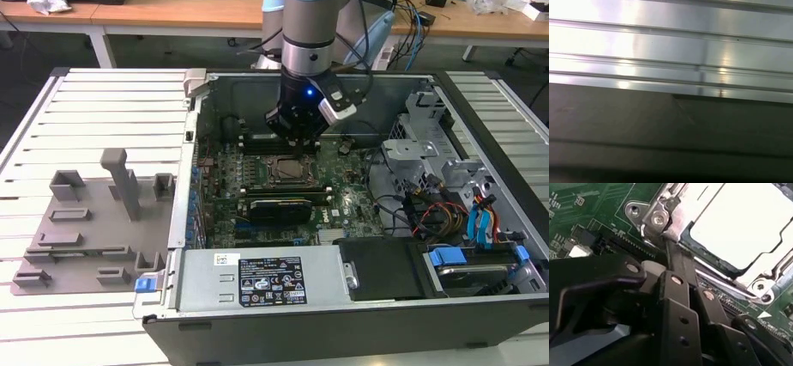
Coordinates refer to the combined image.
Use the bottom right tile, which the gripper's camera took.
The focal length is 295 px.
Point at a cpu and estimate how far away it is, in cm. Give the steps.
Pixel: (750, 218)
Opposite edges: (717, 257), (773, 185)
Apparent size = sqrt((773 - 717)**2 + (257 - 185)**2) = 91 px
Physical size ~ 4.4 cm
Depth = focal length * physical size / apparent size = 295 * 4.4 / 91 = 14.3 cm
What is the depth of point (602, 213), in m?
0.156
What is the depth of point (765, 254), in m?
0.160
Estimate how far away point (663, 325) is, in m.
0.085
